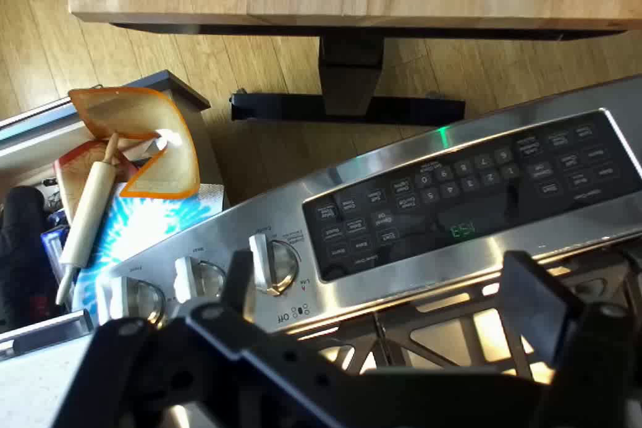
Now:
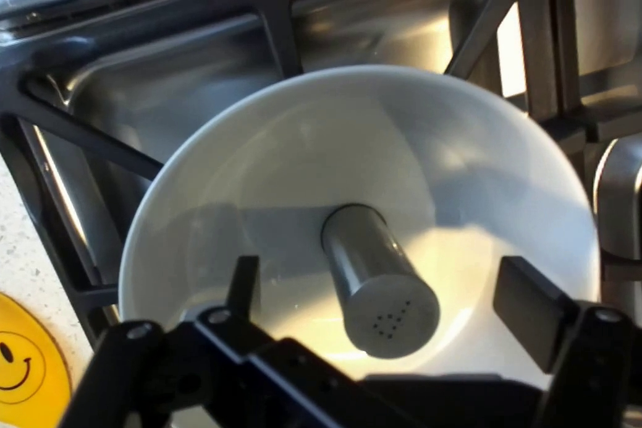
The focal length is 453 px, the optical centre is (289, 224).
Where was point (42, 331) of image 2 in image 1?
out of view
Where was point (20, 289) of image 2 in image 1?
out of view
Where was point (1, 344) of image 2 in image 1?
out of view
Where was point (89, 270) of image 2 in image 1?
out of view
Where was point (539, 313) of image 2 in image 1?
on the gripper
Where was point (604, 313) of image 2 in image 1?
on the gripper
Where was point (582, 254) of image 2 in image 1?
out of view
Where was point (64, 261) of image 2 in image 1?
out of view
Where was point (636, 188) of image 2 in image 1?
out of view
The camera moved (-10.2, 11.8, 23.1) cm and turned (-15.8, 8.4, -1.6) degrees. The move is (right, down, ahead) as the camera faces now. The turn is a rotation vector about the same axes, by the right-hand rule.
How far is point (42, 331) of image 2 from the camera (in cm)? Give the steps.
In image 1: out of view, so can't triangulate
Depth ≈ 28.9 cm
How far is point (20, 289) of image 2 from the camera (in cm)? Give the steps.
In image 1: out of view, so can't triangulate
Depth ≈ 28.5 cm
